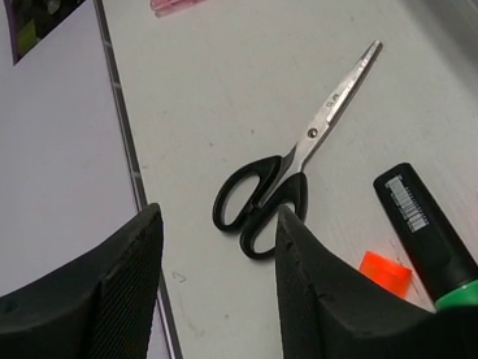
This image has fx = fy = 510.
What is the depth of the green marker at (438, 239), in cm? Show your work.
True size ≈ 2.5 cm
Edge pixels: (410, 256), (454, 230)
Size in the image = √((454 − 410)² + (256 − 230)²) = 51 px
Distance = focal length × true size / size in the image = 510 × 2.5 / 51 = 25.0 cm
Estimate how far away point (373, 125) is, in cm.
30.9
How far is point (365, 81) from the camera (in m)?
0.32
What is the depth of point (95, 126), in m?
0.45
